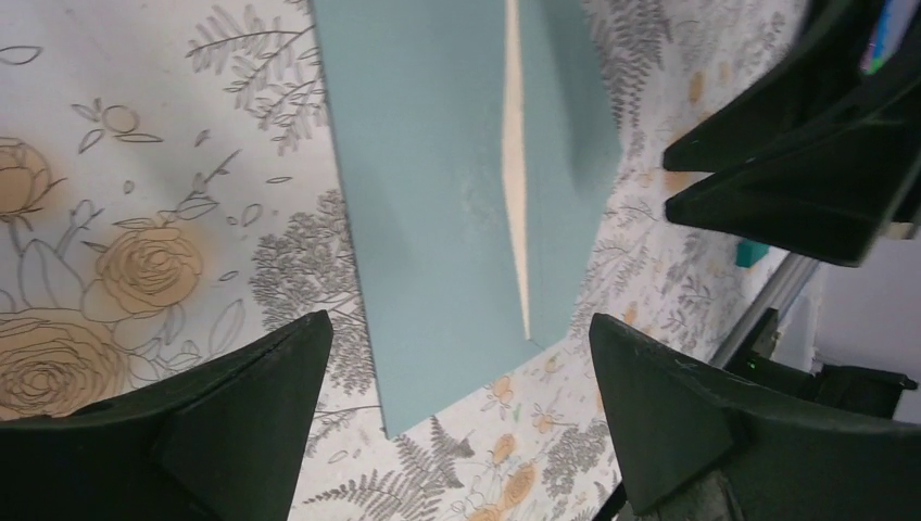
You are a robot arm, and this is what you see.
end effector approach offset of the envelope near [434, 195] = 0.074m
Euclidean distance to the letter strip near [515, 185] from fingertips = 0.109m
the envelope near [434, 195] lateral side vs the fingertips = Left
